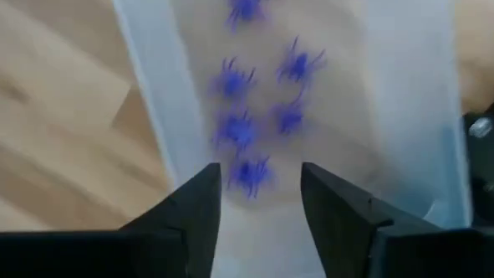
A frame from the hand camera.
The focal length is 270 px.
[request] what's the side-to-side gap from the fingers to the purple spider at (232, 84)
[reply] With respect to the gripper tips, the lateral displacement of the purple spider at (232, 84) is 16 mm to the left.
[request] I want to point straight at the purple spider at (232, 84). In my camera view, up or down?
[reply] In image space, the end effector points at the purple spider at (232, 84) after moving up.
